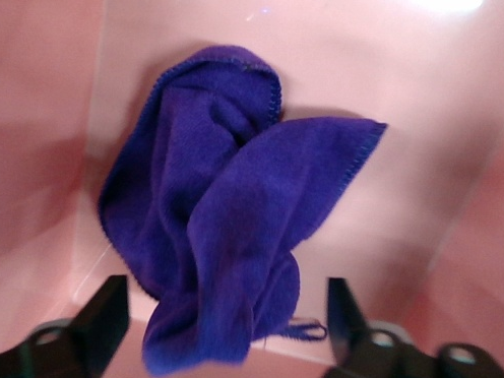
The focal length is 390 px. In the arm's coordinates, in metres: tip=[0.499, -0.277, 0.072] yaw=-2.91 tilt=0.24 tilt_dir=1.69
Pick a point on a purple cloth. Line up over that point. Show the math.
Purple cloth: at (215, 187)
Going straight down, the gripper lands at: (231, 291)
Offset right in the image ≈ -0.007 m
Offset up in the image ≈ 0.037 m
Image right, in the arm's axes = (cos(yaw), sin(yaw)) = (cos(-2.91), sin(-2.91)) = (-0.973, -0.230)
Image up, in the arm's axes = (-sin(yaw), cos(yaw)) = (0.230, -0.973)
Move = offset right × image right + offset up × image up = -0.007 × (-0.973, -0.230) + 0.037 × (0.230, -0.973) = (0.015, -0.034) m
Goal = tip + move = (0.499, -0.277) + (0.015, -0.034) = (0.514, -0.311) m
Distance to move = √(0.015² + (-0.034)²) = 0.037 m
Lined up to begin with (within 0.02 m)? 0.037 ≥ 0.02, so no
